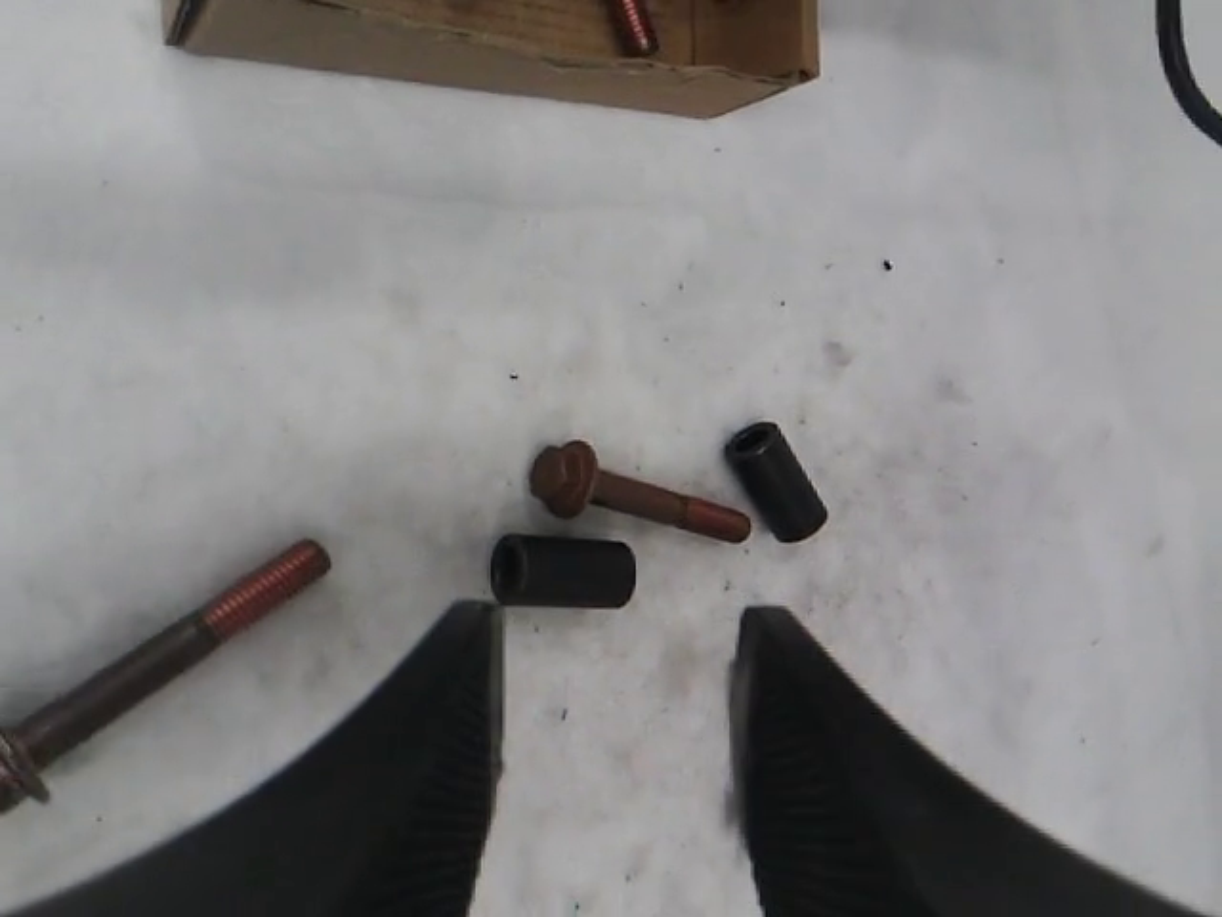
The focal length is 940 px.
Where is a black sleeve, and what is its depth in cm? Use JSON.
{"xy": [562, 572], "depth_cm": 23.1}
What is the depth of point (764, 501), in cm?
27.8
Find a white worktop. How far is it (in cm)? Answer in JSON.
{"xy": [993, 306], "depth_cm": 35.7}
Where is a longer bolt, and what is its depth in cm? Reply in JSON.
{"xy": [163, 660], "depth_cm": 18.8}
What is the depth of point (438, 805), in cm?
8.4
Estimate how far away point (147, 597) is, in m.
0.20
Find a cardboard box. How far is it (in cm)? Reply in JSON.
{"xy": [478, 58], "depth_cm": 21.2}
